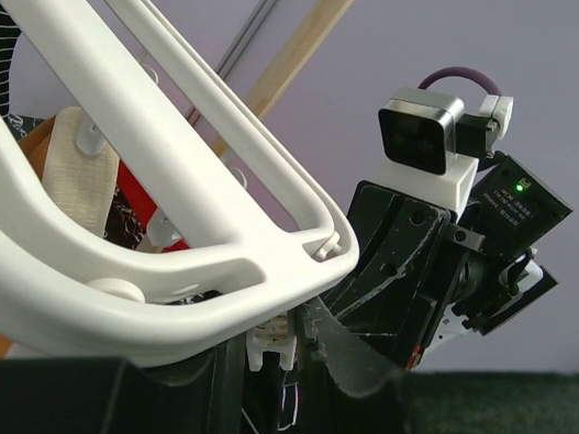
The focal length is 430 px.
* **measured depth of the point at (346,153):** 0.954 m.
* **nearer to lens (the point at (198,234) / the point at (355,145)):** The point at (198,234).
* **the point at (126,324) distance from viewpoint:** 0.064 m.
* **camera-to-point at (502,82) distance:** 0.797 m.
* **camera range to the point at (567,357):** 0.765 m.
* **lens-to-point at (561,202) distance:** 0.274 m.
